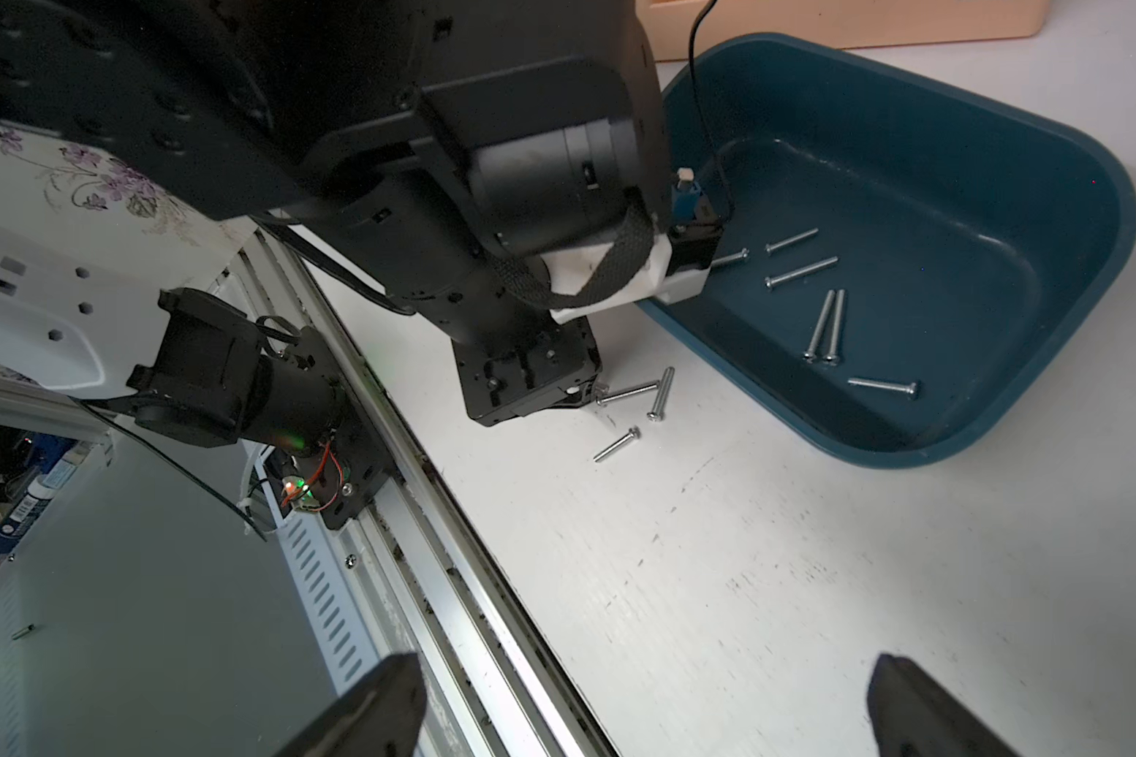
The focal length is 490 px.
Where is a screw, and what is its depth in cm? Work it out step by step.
Pixel: (663, 389)
Edge pixels: (653, 421), (666, 369)
Apparent span = √((666 - 653)² + (421 - 369)²) = 54 px
True span ≈ 3.3 cm
Distance from the camera = focal length × true span / apparent span = 490 × 3.3 / 54 = 29.9 cm
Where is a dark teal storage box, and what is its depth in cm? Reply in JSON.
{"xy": [975, 212], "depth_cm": 26.7}
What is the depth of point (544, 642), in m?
0.300
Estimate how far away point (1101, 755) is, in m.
0.196
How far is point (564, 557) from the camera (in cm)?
31.0
